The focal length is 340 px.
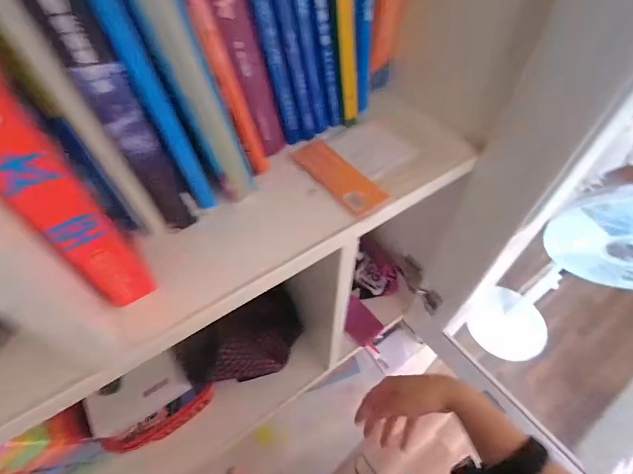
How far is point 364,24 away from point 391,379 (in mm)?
420

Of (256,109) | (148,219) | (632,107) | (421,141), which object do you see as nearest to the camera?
(148,219)

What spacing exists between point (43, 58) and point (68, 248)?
9.8cm

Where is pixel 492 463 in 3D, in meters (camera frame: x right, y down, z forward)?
(0.191, 0.246, 0.364)

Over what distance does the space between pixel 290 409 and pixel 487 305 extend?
143.8 cm

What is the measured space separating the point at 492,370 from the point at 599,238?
3.307ft

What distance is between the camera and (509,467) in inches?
13.99

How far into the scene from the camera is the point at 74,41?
0.536ft

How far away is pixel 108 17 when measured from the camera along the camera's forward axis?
0.17 metres

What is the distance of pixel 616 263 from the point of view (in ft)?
3.71

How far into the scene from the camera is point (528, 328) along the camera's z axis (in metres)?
1.74

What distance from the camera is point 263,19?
25.7cm

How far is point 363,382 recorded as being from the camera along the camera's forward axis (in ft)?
2.14

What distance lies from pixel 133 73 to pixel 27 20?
1.93 inches

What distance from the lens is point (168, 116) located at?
227 millimetres

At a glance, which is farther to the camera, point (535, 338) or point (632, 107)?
point (535, 338)

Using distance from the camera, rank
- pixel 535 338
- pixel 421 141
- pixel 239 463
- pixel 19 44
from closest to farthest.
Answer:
pixel 19 44, pixel 421 141, pixel 239 463, pixel 535 338

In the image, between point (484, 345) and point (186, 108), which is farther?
point (484, 345)

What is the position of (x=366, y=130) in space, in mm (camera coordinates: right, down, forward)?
(55, -117, 371)

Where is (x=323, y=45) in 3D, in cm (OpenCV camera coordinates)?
(0.6, -17.2, 30.1)

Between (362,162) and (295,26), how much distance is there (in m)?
0.13

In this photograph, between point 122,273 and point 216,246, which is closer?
point 122,273

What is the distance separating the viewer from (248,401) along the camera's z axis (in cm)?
66.5
